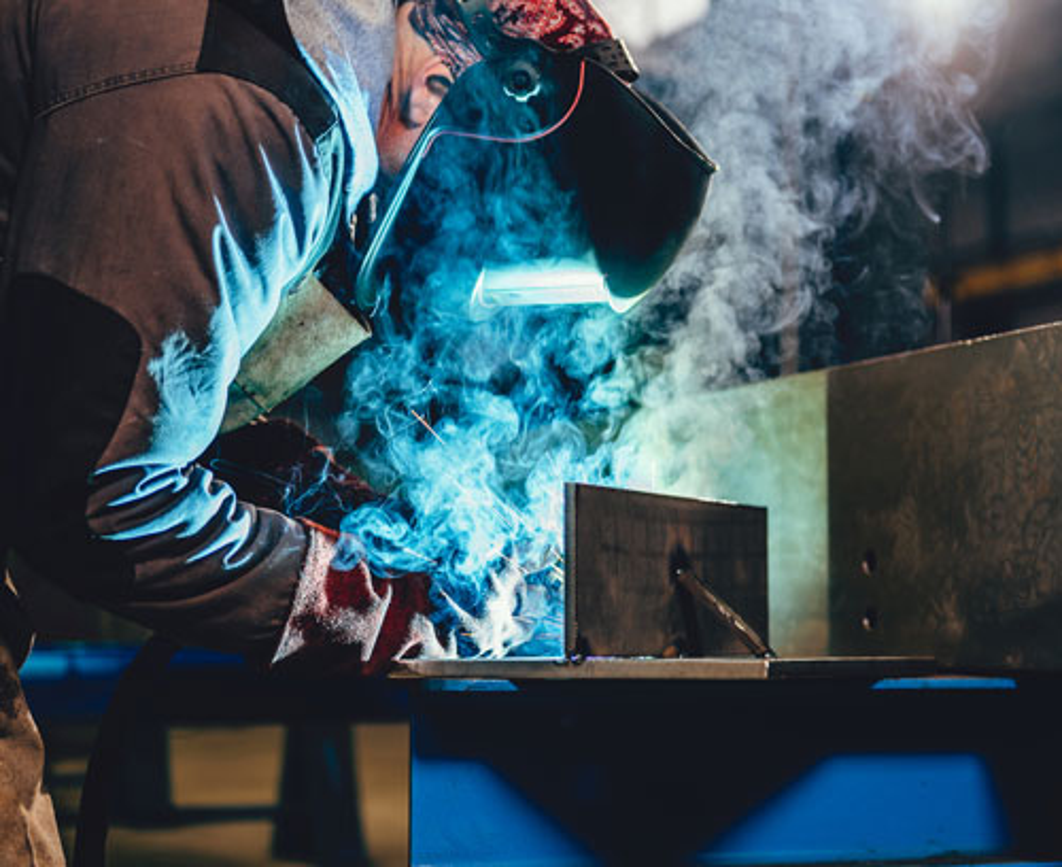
Exceeds 1 ft in width: the metal plate at pixel x=642, y=572?
A) No
B) Yes
Answer:
A
